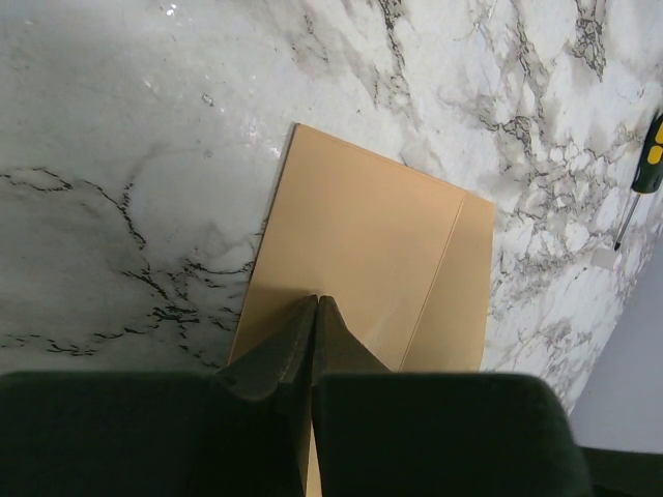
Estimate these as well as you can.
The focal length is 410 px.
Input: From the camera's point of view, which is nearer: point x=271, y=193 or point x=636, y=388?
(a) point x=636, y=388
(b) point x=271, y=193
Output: b
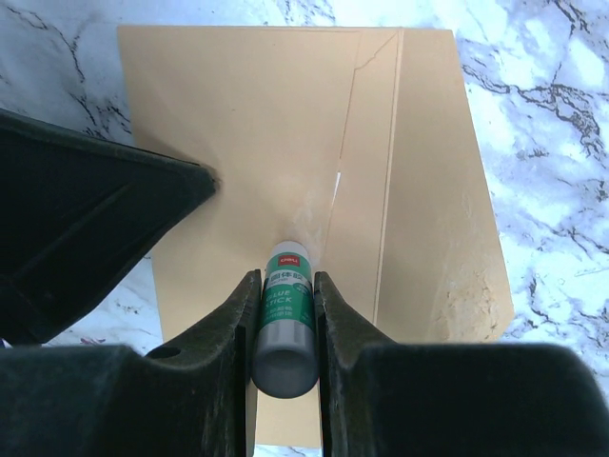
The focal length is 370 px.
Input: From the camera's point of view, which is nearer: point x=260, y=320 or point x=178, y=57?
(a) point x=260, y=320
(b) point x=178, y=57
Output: a
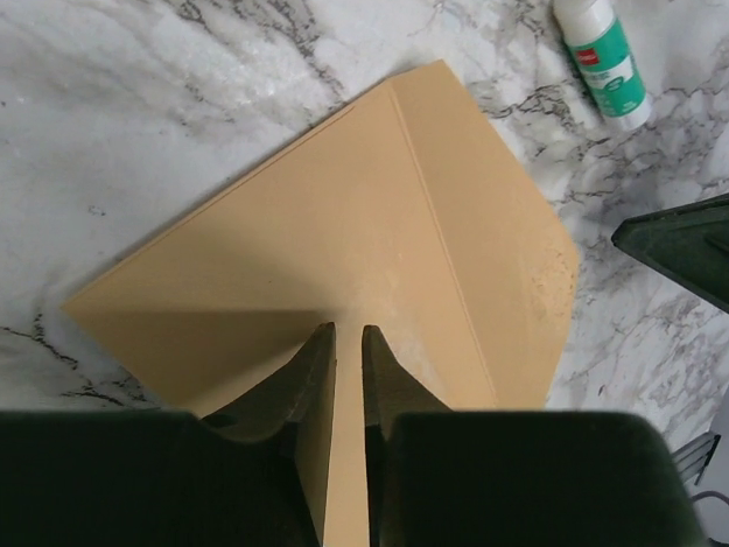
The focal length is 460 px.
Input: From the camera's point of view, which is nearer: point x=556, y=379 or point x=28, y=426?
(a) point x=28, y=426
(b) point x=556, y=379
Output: a
